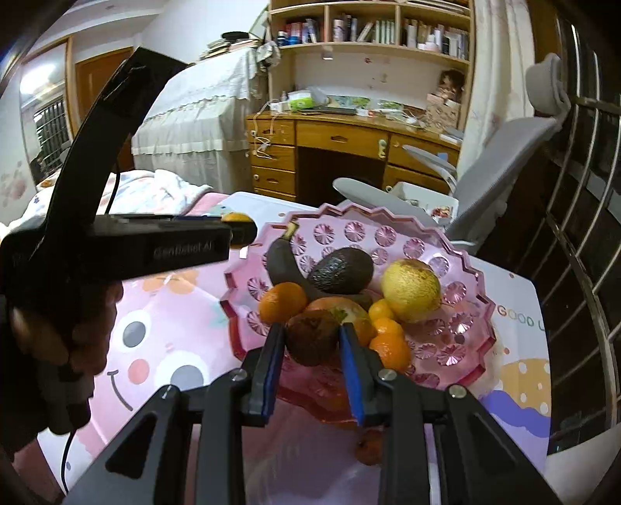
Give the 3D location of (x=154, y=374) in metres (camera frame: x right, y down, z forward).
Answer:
(-0.178, 0.121, 0.206)

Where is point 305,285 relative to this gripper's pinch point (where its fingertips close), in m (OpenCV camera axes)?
(-0.008, -0.018, 0.119)

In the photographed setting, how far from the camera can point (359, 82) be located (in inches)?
47.49

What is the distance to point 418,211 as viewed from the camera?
0.434 metres

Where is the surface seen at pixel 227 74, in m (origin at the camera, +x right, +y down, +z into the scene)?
(-0.544, -1.247, 1.084)

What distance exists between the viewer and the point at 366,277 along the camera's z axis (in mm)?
263

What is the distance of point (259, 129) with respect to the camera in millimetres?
1183

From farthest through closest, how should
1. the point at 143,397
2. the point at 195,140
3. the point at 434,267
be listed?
1. the point at 195,140
2. the point at 434,267
3. the point at 143,397

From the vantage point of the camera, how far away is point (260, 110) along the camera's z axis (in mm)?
1247

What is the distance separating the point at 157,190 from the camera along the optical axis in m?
0.831

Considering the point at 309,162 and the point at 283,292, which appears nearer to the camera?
the point at 283,292

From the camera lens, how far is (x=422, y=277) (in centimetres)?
21.1

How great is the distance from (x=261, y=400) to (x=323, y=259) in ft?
0.702

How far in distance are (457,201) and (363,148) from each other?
0.530 metres

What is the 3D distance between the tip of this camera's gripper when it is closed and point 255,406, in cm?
6.8

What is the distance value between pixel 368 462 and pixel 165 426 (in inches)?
6.67

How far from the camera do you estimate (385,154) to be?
3.237ft

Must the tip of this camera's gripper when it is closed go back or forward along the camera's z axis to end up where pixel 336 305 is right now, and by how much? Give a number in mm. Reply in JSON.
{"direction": "forward", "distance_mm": 71}

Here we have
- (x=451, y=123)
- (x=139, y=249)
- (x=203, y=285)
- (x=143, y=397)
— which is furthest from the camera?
(x=451, y=123)

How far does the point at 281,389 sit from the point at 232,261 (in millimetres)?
238

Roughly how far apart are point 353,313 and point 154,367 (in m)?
0.230

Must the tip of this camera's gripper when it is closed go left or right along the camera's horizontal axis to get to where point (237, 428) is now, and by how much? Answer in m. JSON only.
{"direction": "left", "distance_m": 0.022}

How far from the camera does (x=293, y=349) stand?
11.5 centimetres

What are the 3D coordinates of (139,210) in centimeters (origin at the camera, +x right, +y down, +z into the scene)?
(-66.3, -21.9, 72.0)

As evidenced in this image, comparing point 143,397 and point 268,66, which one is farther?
point 268,66

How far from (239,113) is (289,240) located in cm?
140.8
